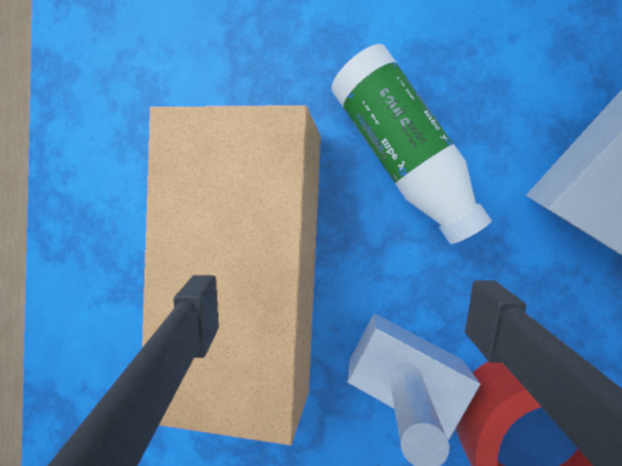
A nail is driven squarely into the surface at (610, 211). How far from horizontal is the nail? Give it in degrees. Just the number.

72

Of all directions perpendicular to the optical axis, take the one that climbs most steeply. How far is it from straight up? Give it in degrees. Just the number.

81

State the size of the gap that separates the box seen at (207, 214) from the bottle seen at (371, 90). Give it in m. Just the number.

0.023

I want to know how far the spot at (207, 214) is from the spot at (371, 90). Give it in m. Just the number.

0.131

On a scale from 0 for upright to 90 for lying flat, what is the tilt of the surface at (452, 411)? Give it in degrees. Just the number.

90

